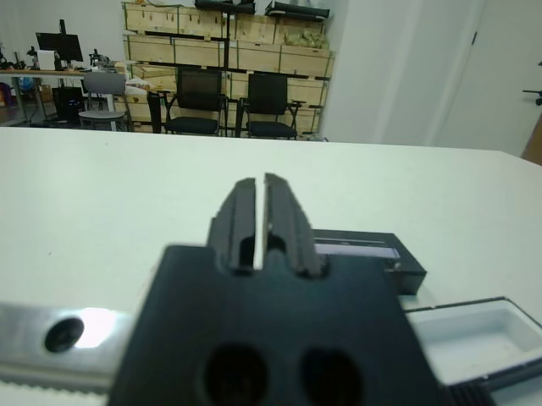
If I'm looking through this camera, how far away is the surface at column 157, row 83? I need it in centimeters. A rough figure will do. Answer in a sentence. In camera coordinates, the surface at column 157, row 83 has a depth of 266 cm.
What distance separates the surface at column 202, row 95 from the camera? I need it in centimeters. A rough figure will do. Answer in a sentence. In this image, the depth of the surface at column 202, row 95 is roughly 245 cm.
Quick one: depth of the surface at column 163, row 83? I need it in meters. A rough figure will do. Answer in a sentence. The distance from the camera to the surface at column 163, row 83 is 2.67 m.
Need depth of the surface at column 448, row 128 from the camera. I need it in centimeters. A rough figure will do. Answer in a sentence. In this image, the depth of the surface at column 448, row 128 is roughly 272 cm.
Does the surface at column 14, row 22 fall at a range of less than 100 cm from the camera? nope
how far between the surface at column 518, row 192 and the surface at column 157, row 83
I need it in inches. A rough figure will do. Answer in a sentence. The distance of the surface at column 518, row 192 from the surface at column 157, row 83 is about 117 in.
